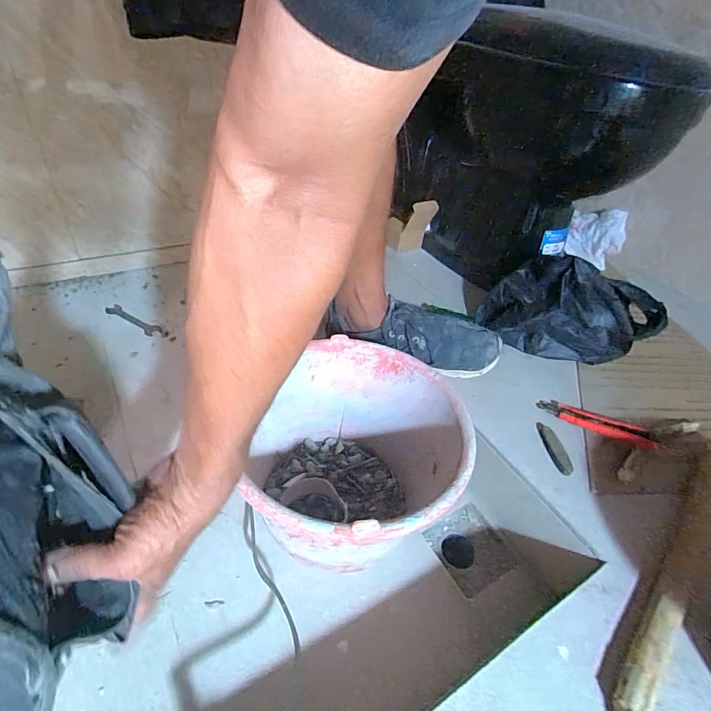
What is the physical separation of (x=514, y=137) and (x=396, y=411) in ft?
2.19

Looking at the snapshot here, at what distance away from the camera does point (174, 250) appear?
1020 mm

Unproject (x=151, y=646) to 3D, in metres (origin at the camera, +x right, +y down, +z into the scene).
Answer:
(-0.223, 0.319, 0.457)

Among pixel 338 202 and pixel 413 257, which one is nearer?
pixel 338 202

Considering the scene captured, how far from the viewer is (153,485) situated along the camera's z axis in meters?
0.35

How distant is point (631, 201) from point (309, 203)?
3.728 ft

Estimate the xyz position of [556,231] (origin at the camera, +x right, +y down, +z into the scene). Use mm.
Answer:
(394, -243, 820)

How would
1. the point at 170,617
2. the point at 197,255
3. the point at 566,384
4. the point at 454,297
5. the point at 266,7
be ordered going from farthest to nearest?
the point at 454,297
the point at 566,384
the point at 170,617
the point at 197,255
the point at 266,7

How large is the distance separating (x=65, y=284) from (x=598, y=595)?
1.09m

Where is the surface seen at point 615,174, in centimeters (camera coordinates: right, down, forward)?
(46.2, -32.1, 74.3)

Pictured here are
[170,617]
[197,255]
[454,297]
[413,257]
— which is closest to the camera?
[197,255]

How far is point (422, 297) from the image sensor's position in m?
0.95

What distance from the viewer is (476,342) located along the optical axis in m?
0.68

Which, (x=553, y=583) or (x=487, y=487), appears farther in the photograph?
(x=487, y=487)

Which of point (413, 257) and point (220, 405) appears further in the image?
point (413, 257)

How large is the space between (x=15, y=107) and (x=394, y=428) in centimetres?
87.2

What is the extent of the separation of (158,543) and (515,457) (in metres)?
0.46

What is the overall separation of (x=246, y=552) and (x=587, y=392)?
0.59 metres

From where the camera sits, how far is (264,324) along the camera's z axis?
257 millimetres

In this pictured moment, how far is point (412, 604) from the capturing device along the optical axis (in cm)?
52.8

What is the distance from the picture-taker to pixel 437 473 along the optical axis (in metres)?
0.54

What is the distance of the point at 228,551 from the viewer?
1.779ft

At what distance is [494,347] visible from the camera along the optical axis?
2.183 feet
